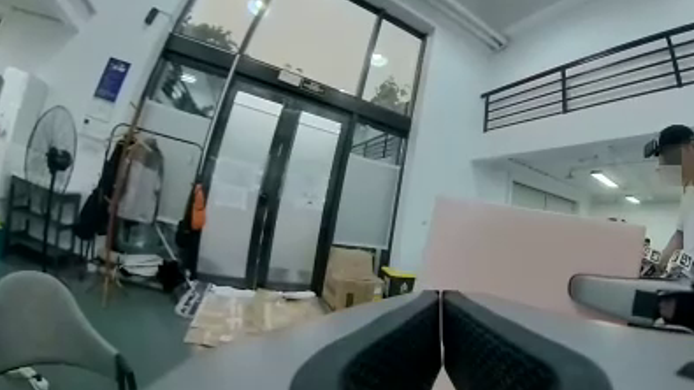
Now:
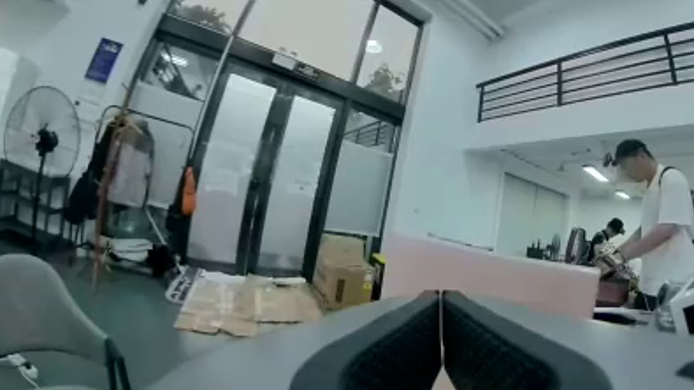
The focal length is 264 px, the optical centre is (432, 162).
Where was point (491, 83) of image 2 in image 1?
[496, 92]
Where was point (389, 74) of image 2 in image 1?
[394, 87]
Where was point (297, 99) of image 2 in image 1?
[304, 114]
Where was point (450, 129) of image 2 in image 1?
[456, 139]
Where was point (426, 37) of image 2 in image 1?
[429, 49]
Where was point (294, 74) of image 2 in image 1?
[300, 90]
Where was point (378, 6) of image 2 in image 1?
[381, 20]
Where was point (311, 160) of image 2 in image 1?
[319, 174]
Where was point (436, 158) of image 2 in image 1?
[443, 170]
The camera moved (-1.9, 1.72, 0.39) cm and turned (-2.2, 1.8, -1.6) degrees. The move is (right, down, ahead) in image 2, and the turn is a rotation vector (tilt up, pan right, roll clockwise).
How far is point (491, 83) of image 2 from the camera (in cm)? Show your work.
Same point in image 1: (496, 92)
Lens distortion: small
Corrected for the turn = (496, 92) rotated by (2.2, -1.8, 1.6) degrees = (490, 83)
Parallax in x = 490 - 491 = -1 px, too small to triangulate
Depth by eye ≈ 434.6 cm
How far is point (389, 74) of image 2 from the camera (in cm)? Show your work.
Same point in image 1: (394, 87)
Lens distortion: small
Corrected for the turn = (394, 87) rotated by (2.2, -1.8, 1.6) degrees = (387, 74)
Parallax in x = 387 - 389 = -2 px, too small to triangulate
Depth by eye ≈ 385.3 cm
